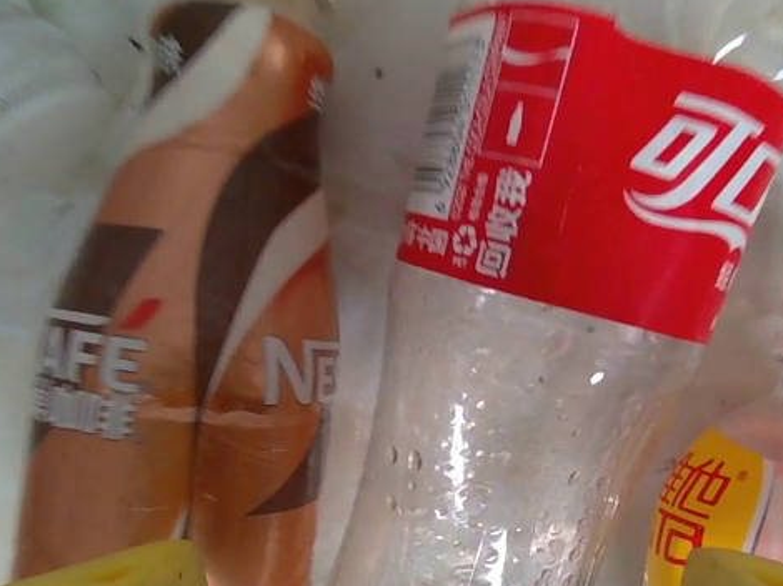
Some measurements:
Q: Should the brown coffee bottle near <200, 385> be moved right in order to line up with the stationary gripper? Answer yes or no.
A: Yes.
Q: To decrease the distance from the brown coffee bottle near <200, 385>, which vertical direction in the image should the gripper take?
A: Up.
